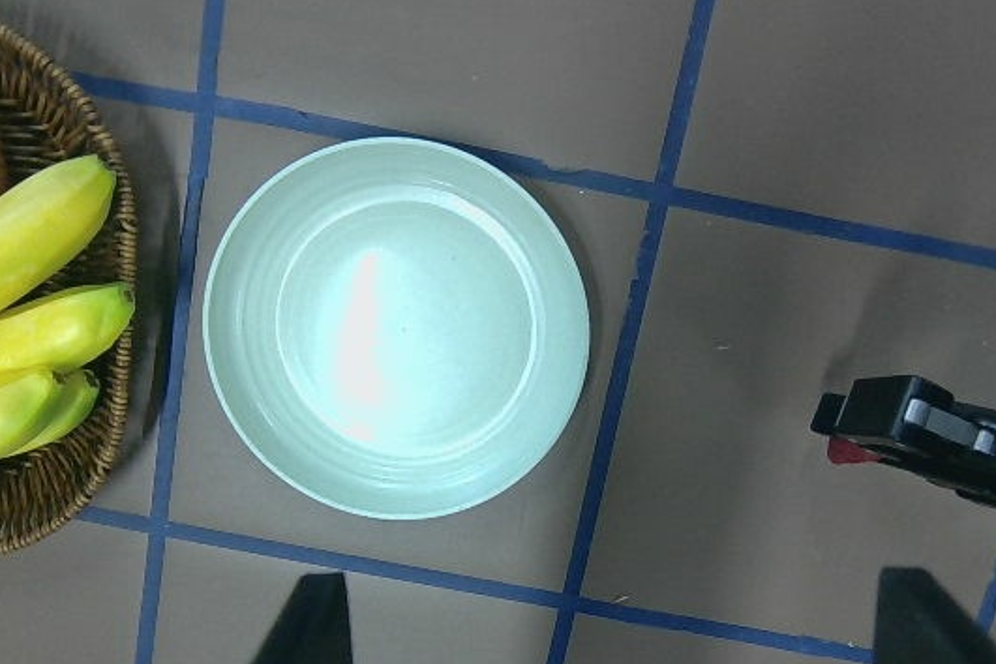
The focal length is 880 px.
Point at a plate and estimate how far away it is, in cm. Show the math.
Location: (396, 329)
Edge pixels: (203, 328), (588, 328)
Apparent size = 588 - 203 = 385 px
Physical size ≈ 19.6 cm
Distance = focal length * physical size / apparent size = 880 * 19.6 / 385 = 44.8 cm
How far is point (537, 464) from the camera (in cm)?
48.6
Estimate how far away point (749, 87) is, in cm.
44.4
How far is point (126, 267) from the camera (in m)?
0.429
